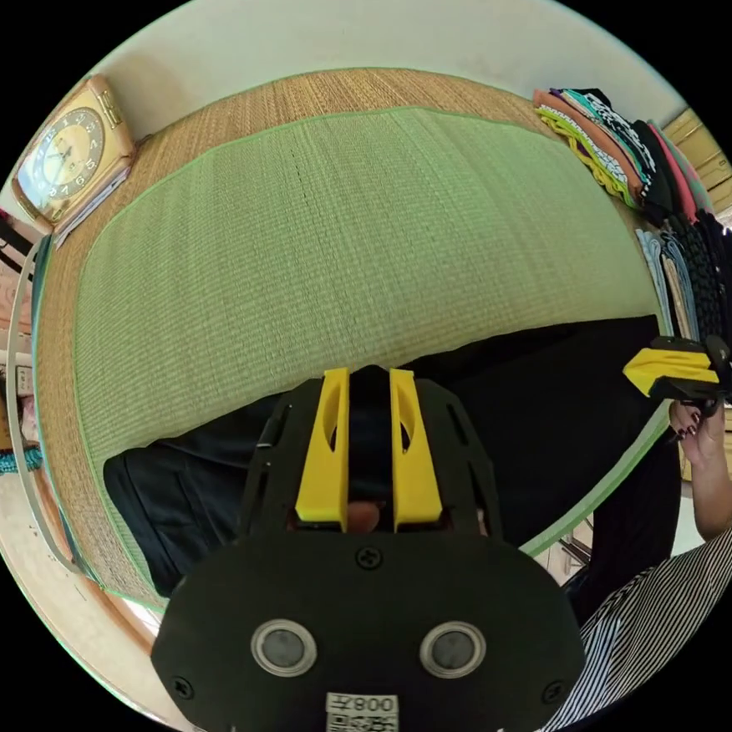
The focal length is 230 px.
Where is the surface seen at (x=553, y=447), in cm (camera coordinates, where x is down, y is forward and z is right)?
(10.0, 23.0, 24.0)

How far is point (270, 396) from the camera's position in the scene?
22.8 cm

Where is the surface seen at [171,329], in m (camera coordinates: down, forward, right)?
(-0.050, 0.239, -0.248)

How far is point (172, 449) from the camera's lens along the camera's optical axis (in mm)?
201

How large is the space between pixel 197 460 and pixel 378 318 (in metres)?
0.25

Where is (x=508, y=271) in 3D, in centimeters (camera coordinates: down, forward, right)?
(-12.7, 26.1, 18.5)

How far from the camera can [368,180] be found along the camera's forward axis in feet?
0.87

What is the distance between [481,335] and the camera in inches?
9.93

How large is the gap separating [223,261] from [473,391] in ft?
1.09

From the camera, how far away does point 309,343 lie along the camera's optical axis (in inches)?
9.65

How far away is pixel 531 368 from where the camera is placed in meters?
0.24

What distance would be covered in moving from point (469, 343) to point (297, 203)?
10.90 inches

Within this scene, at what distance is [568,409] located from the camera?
23.2cm

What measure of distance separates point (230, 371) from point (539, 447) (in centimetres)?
37.8

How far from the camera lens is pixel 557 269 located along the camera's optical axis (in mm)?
267

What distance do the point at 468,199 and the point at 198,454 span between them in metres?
0.47

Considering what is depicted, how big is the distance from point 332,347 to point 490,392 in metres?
0.18

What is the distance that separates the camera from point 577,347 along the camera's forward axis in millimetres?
243
